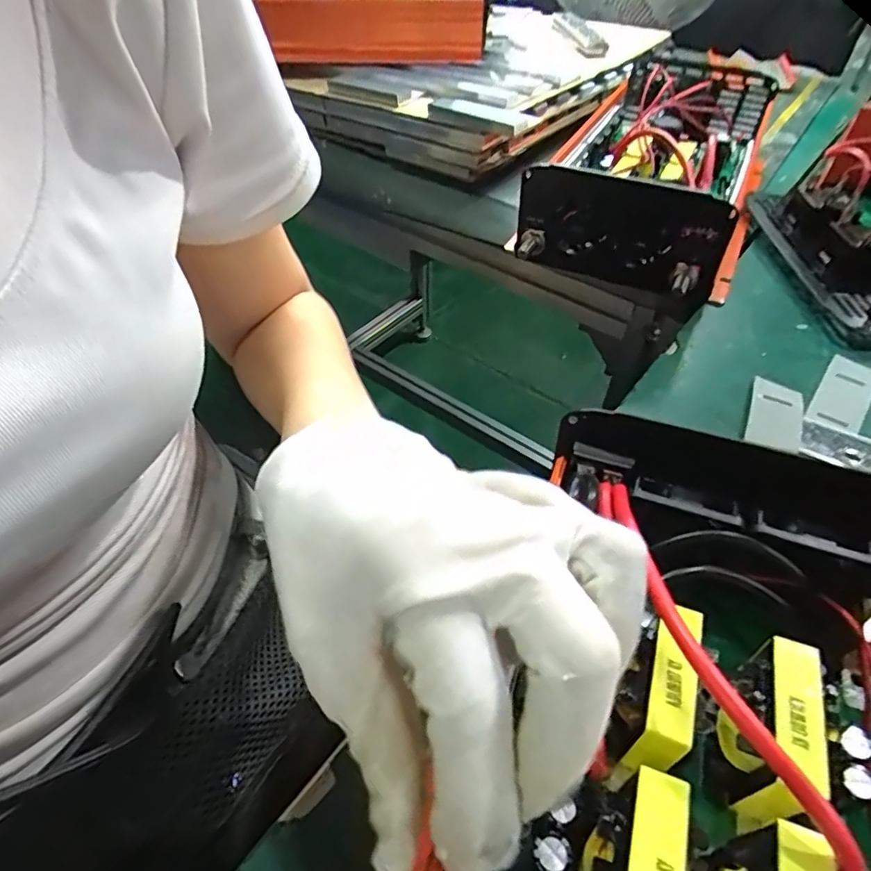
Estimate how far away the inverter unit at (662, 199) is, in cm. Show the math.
Opposite edges: (688, 57), (612, 285)
True span ~ 19.5 cm
Span in pixels = sqrt((688 - 612)**2 + (285 - 57)**2) = 240 px
Focal length ~ 560 px
Distance = focal length * true span / span in pixels = 560 * 19.5 / 240 = 45.5 cm
